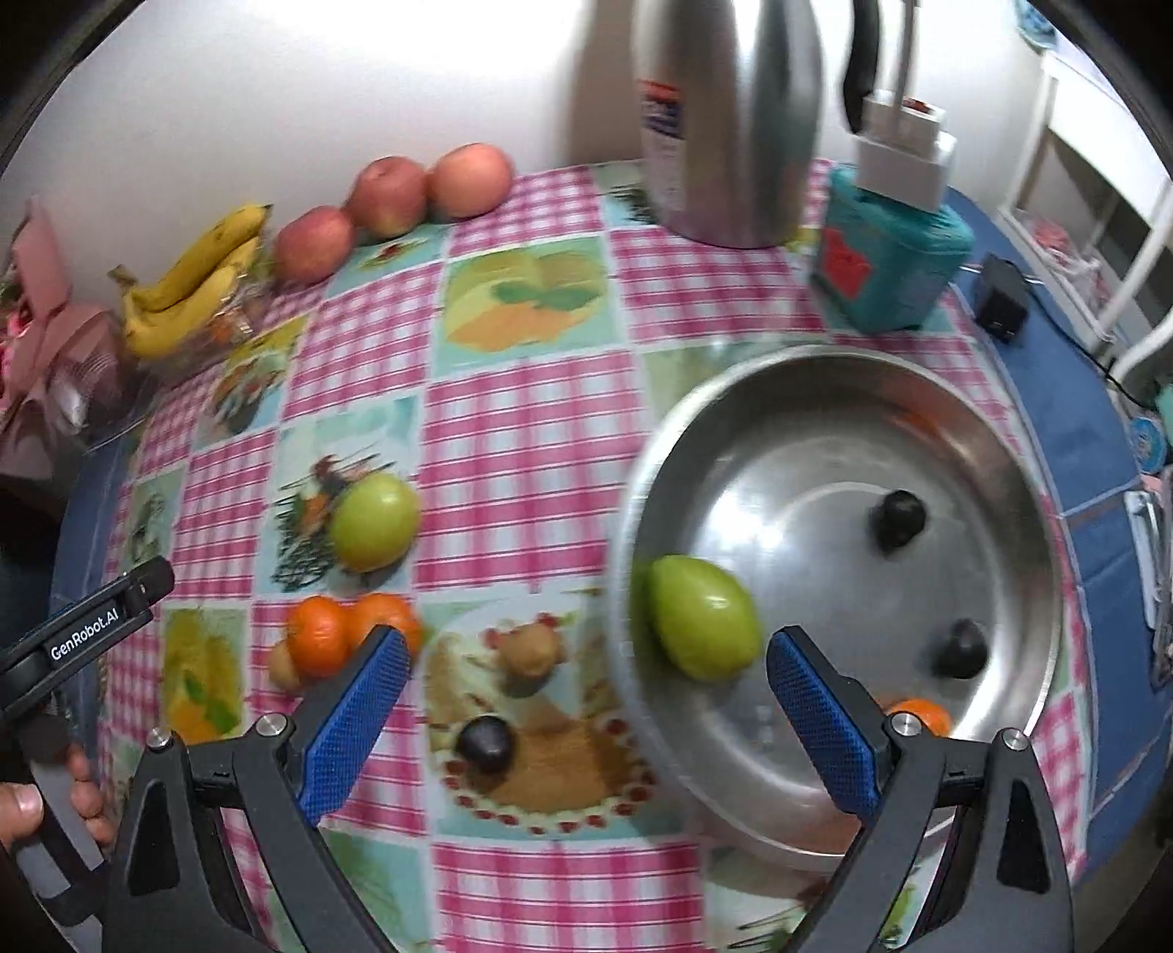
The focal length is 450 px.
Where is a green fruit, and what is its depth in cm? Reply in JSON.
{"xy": [704, 624], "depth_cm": 15.3}
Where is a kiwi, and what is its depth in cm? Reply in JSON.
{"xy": [528, 651], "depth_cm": 17.1}
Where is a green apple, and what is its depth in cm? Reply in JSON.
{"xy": [374, 521], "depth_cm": 18.7}
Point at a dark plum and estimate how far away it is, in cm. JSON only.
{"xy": [484, 741], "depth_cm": 15.9}
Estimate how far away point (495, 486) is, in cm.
22.3
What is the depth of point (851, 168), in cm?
17.1
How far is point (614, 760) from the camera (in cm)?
16.9
